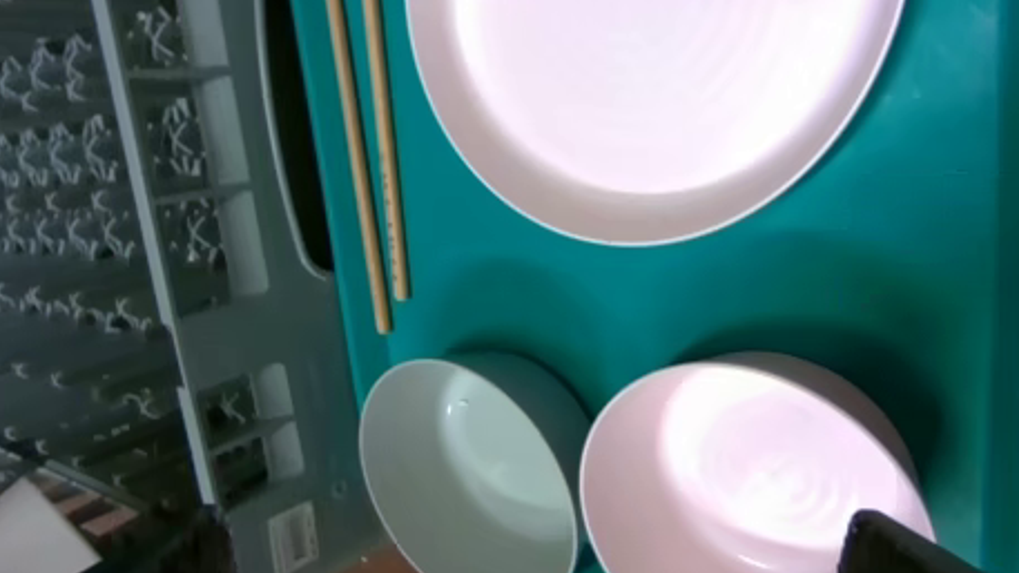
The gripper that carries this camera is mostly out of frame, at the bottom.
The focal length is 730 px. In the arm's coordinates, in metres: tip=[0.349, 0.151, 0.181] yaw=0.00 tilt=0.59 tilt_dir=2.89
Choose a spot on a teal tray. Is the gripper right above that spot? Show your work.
Teal tray: at (884, 275)
Going straight down, the gripper lands at: (836, 255)
Offset right in the image ≈ 0.016 m
Offset up in the image ≈ -0.005 m
Image right, in the arm's axes = (cos(yaw), sin(yaw)) = (cos(0.00), sin(0.00)) = (1.000, 0.000)
Image up, in the arm's axes = (-sin(yaw), cos(yaw)) = (0.000, 1.000)
Move = offset right * image right + offset up * image up = 0.016 * (1.000, 0.000) + (-0.005) * (0.000, 1.000) = (0.016, -0.005) m
Target = tip + move = (0.349, 0.151) + (0.016, -0.005) = (0.365, 0.146) m
Length of the move = sqrt(0.016^2 + (-0.005)^2) = 0.017 m
Lined up (within 0.02 m)? 0.017 < 0.02, so yes
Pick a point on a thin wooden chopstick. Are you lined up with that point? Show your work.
Thin wooden chopstick: at (344, 65)
Going straight down, the gripper lands at: (836, 255)
Offset right in the image ≈ -0.230 m
Offset up in the image ≈ 0.061 m
Image right, in the arm's axes = (cos(yaw), sin(yaw)) = (cos(0.00), sin(0.00)) = (1.000, 0.000)
Image up, in the arm's axes = (-sin(yaw), cos(yaw)) = (0.000, 1.000)
Move = offset right * image right + offset up * image up = -0.230 * (1.000, 0.000) + 0.061 * (0.000, 1.000) = (-0.230, 0.061) m
Target = tip + move = (0.349, 0.151) + (-0.230, 0.061) = (0.119, 0.212) m
Length of the move = sqrt((-0.230)^2 + 0.061^2) = 0.238 m
Lined up (within 0.02 m)? 0.238 >= 0.02, so no
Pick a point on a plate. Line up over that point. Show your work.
Plate: at (652, 21)
Going straight down, the gripper lands at: (836, 255)
Offset right in the image ≈ -0.071 m
Offset up in the image ≈ 0.077 m
Image right, in the arm's axes = (cos(yaw), sin(yaw)) = (cos(0.00), sin(0.00)) = (1.000, 0.000)
Image up, in the arm's axes = (-sin(yaw), cos(yaw)) = (0.000, 1.000)
Move = offset right * image right + offset up * image up = -0.071 * (1.000, 0.000) + 0.077 * (0.000, 1.000) = (-0.071, 0.077) m
Target = tip + move = (0.349, 0.151) + (-0.071, 0.077) = (0.278, 0.228) m
Length of the move = sqrt((-0.071)^2 + 0.077^2) = 0.105 m
Lined up to begin with (within 0.02 m)? 0.105 >= 0.02, so no
